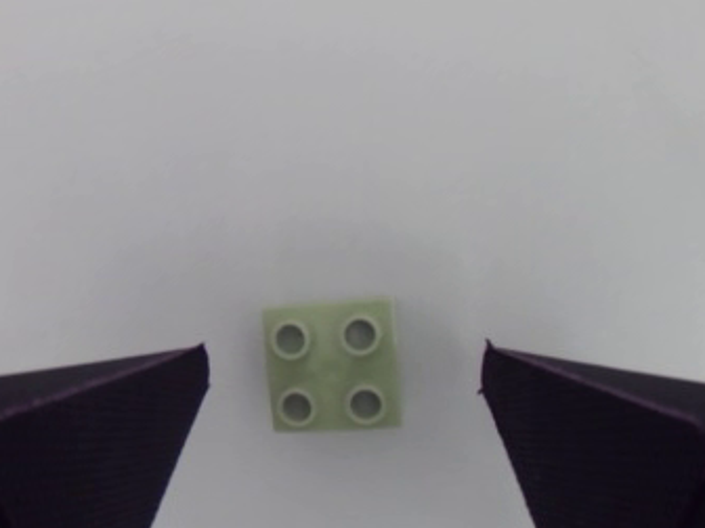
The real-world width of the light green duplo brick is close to 1 inch.
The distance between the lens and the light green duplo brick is 4 inches.
